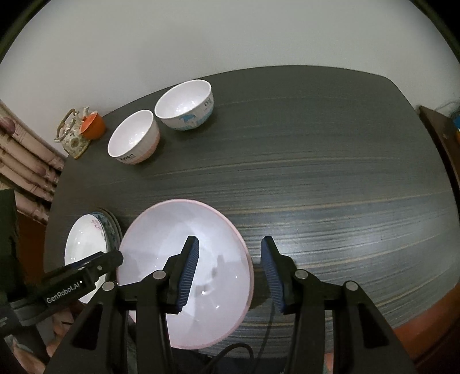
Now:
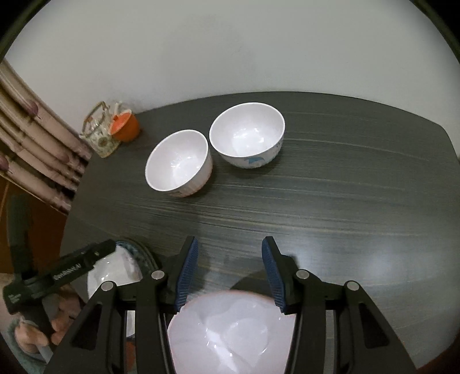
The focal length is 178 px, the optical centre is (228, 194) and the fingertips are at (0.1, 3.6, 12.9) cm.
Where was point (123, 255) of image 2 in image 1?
[93, 224]
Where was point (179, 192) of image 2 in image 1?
[132, 155]
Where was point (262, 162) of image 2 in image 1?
[196, 121]
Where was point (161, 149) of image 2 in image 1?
[119, 130]
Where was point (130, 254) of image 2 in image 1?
[98, 221]
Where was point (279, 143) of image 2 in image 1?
[208, 102]
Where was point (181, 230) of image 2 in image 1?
[138, 192]
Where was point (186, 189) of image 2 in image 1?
[138, 152]
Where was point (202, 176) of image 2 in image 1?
[150, 140]
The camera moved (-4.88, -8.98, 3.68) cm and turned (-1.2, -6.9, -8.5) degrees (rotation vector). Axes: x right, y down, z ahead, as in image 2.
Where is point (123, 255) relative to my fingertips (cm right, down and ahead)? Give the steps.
Same point in image 1: (93, 224)
Lens distortion: too large to triangulate
Depth: about 25.1 cm
Right of the camera: about -18.0 cm
Down from the camera: about 10.5 cm
From the fingertips = (right, down, depth) - fingertips = (-18.0, 10.5, 25.1) - (0.1, 3.6, 12.9) = (-18.1, 6.9, 12.2) cm
Between the fingers? no
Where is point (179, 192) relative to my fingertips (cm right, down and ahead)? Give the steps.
Same point in image 1: (132, 155)
Lens distortion: too large to triangulate
Depth: about 24.0 cm
Right of the camera: about -6.8 cm
Down from the camera: about -0.3 cm
From the fingertips = (right, down, depth) - fingertips = (-6.8, -0.3, 24.0) - (0.1, 3.6, 12.9) = (-6.9, -3.9, 11.1) cm
Between the fingers? no
